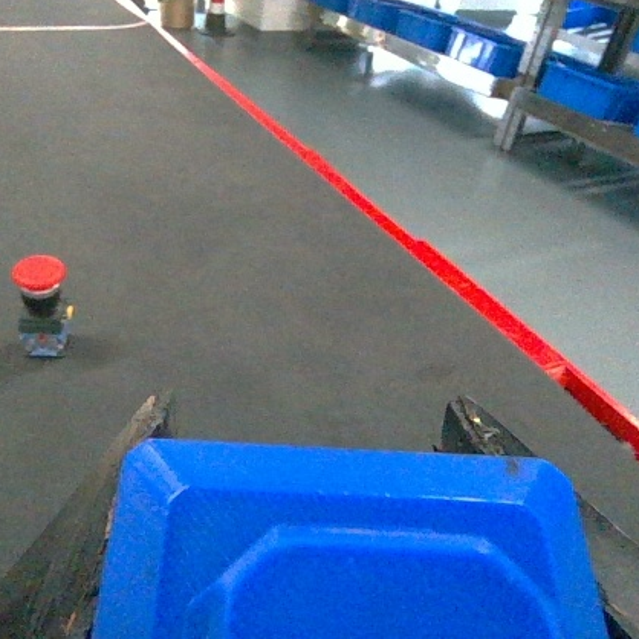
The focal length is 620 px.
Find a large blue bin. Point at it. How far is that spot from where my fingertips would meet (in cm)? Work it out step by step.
Where the fingertips would meet: pixel (311, 427), depth ≈ 10.0 cm
Large blue bin: pixel (237, 540), depth ≈ 6.0 cm
Ahead = object depth − fingertip depth = 6.0 − 10.0 = -4.0 cm
Right of the fingertips ≈ -1.1 cm
Down from the fingertips ≈ 0.2 cm
Distance = √(ahead² + right² + down²) = √((-4.0)² + (-1.1)² + 0.2²) = 4.2 cm
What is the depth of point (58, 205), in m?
0.716
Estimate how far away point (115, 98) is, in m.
1.026
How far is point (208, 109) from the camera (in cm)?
103.1
